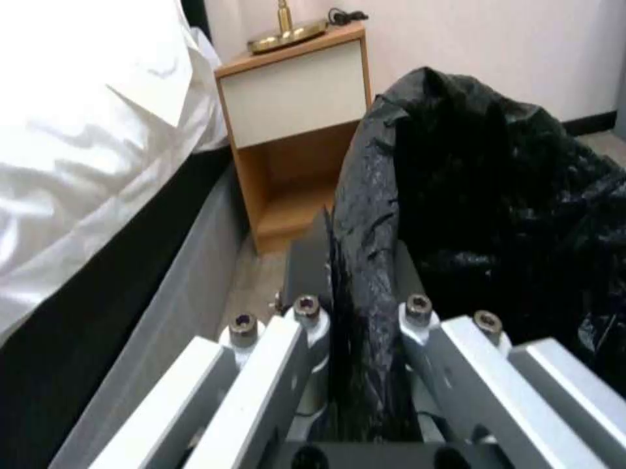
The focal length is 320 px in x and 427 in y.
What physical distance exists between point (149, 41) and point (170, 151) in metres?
0.16

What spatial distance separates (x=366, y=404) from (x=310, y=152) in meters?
1.17

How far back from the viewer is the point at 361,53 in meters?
0.78

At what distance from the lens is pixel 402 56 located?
42.50 inches

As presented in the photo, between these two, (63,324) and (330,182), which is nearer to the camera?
(63,324)

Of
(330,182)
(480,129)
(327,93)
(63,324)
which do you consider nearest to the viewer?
(480,129)

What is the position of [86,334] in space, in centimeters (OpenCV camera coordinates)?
(-34.0, 11.3, 47.1)

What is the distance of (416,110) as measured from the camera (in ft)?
0.50

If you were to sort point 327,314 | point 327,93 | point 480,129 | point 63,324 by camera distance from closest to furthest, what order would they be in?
point 327,314 < point 480,129 < point 63,324 < point 327,93

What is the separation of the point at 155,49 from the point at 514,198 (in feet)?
1.81

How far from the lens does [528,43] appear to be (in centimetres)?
102.9

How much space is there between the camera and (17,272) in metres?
0.34

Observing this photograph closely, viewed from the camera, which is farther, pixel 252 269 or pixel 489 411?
pixel 252 269

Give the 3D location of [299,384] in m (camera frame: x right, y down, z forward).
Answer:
(-0.003, 0.029, 0.082)

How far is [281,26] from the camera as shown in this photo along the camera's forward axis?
2.883 feet

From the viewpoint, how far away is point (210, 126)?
0.84 m

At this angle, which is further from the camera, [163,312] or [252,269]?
[252,269]

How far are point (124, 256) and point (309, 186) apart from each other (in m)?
0.70

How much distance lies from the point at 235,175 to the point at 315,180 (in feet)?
0.96

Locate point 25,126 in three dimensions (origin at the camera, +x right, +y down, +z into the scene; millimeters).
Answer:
(-326, -91, 356)

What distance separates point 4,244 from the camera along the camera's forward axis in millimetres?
327

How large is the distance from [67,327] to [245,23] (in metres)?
0.90

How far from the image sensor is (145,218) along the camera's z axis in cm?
63.4
